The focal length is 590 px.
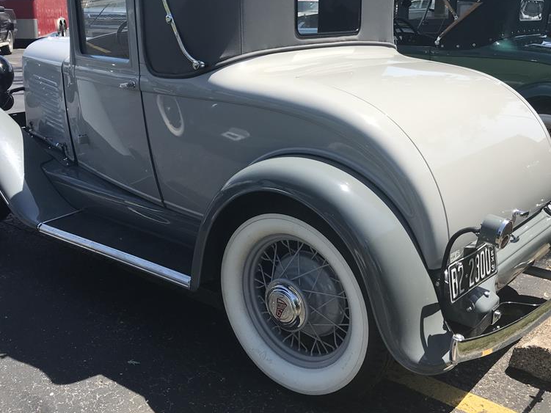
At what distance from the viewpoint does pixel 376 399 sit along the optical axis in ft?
8.75

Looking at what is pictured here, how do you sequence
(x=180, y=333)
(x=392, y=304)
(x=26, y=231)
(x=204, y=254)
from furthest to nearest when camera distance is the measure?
(x=26, y=231)
(x=180, y=333)
(x=204, y=254)
(x=392, y=304)

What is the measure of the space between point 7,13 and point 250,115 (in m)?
16.6

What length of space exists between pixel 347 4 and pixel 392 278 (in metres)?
2.05

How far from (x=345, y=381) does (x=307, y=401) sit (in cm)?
30

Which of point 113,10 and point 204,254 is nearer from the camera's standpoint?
point 204,254

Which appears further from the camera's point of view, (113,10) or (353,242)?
(113,10)

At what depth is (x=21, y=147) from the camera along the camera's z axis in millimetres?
3836

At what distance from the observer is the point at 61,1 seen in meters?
22.6

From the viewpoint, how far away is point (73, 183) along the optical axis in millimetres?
3645

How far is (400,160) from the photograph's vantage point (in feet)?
7.47

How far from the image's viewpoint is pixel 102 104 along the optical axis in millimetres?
3410

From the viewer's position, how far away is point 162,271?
9.26ft

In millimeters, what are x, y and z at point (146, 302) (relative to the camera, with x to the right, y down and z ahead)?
(-755, 560, 3425)

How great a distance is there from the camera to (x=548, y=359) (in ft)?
9.11

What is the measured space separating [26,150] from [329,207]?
2506mm

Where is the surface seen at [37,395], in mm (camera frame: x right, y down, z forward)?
(-1063, 843, 2615)

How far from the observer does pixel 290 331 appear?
264 cm

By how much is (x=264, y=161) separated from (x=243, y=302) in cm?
68

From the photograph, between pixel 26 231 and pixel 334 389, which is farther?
pixel 26 231

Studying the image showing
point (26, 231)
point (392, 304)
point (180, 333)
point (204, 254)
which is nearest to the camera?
point (392, 304)

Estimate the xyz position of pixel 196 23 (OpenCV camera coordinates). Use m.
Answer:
(-0.39, -0.91, 2.85)

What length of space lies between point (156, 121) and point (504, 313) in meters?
1.92
